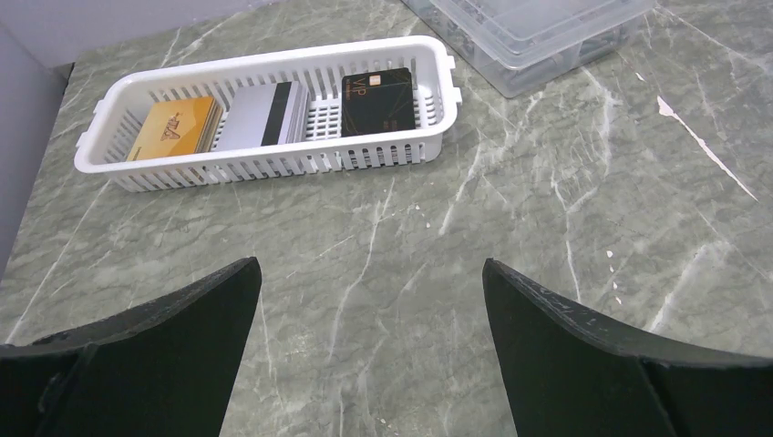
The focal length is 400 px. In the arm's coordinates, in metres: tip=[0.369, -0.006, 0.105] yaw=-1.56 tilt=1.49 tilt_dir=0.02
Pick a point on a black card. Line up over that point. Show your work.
Black card: pixel (376, 105)
Spot straight below the gripper: (396, 342)
Error right in the image ≈ -0.010 m
Error up in the image ≈ 0.170 m
Image right, in the arm's axes = (cos(yaw), sin(yaw)) = (cos(-1.56), sin(-1.56)) = (0.011, -1.000)
Image up, in the arm's axes = (-sin(yaw), cos(yaw)) = (1.000, 0.011)
Move = error right × image right + error up × image up = -0.010 × (0.011, -1.000) + 0.170 × (1.000, 0.011) = (0.170, 0.012) m
Goal = tip + move = (0.369, -0.006) + (0.170, 0.012) = (0.539, 0.006) m
Length of the move = √(0.170² + 0.012²) = 0.170 m
Already lined up (within 0.02 m)? 0.170 ≥ 0.02, so no
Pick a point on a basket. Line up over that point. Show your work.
Basket: pixel (314, 66)
Spot straight below the gripper: (396, 342)
Error right in the image ≈ -0.060 m
Error up in the image ≈ 0.210 m
Image right, in the arm's axes = (cos(yaw), sin(yaw)) = (cos(-1.56), sin(-1.56)) = (0.011, -1.000)
Image up, in the arm's axes = (-sin(yaw), cos(yaw)) = (1.000, 0.011)
Move = error right × image right + error up × image up = -0.060 × (0.011, -1.000) + 0.210 × (1.000, 0.011) = (0.209, 0.062) m
Goal = tip + move = (0.369, -0.006) + (0.209, 0.062) = (0.578, 0.056) m
Length of the move = √(0.209² + 0.062²) = 0.218 m
Already lined up (within 0.02 m)? 0.218 ≥ 0.02, so no
